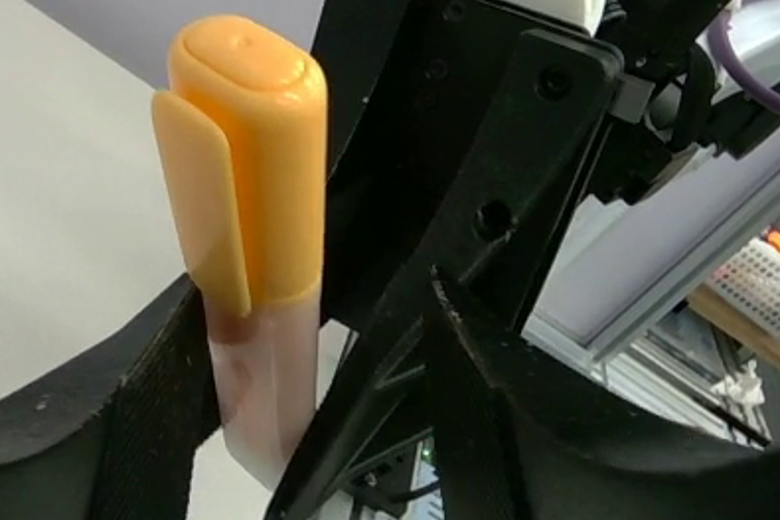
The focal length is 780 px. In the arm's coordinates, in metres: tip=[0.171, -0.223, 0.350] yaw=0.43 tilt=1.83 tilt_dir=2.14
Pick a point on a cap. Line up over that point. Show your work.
Cap: pixel (249, 176)
Spot straight below the gripper: below the picture
Offset right in the picture ~ -0.027 m
Offset up in the picture ~ -0.025 m (measured parallel to the ground, though from here the point appears above the landing spot)
Picture right, in the arm's axes = (cos(yaw), sin(yaw)) = (cos(0.43), sin(0.43)) = (0.909, 0.417)
Picture up, in the arm's axes = (-sin(yaw), cos(yaw)) = (-0.417, 0.909)
Move = offset right * picture right + offset up * picture up = -0.027 * (0.909, 0.417) + (-0.025) * (-0.417, 0.909) = (-0.014, -0.034) m
Target = tip + move = (0.171, -0.223) + (-0.014, -0.034) = (0.157, -0.257) m
Distance to move = sqrt((-0.014)**2 + (-0.034)**2) = 0.037 m
Already lined up (within 0.02 m)? 0.037 >= 0.02, so no
